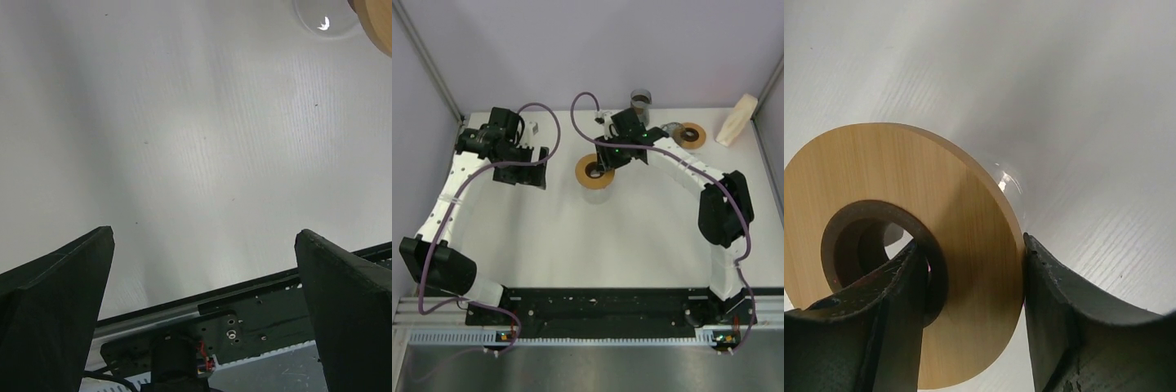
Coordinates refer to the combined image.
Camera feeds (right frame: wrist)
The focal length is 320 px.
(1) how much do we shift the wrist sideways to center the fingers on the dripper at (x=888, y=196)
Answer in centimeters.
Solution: Left: 3.5 cm.
